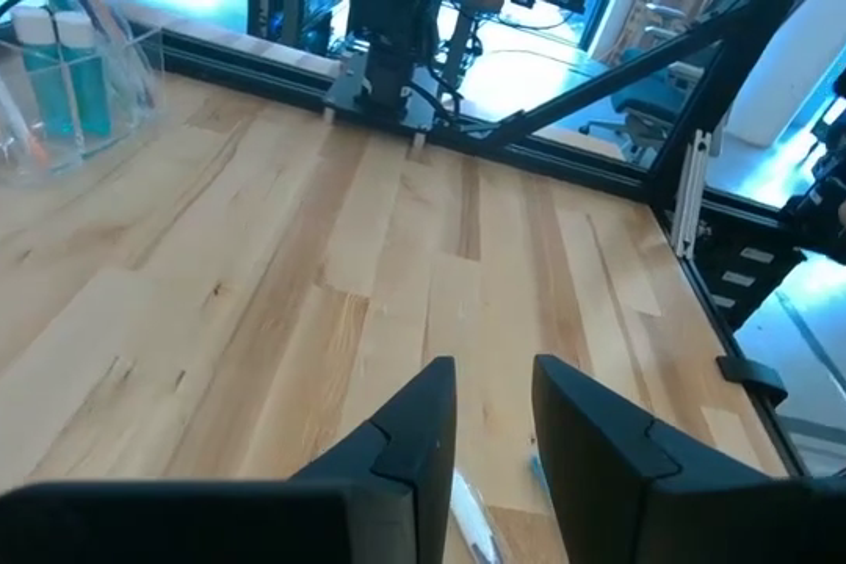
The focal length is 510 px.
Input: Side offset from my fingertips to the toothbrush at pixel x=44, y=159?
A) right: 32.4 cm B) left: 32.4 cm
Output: B)
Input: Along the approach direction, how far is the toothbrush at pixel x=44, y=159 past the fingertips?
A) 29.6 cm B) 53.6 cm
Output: A)
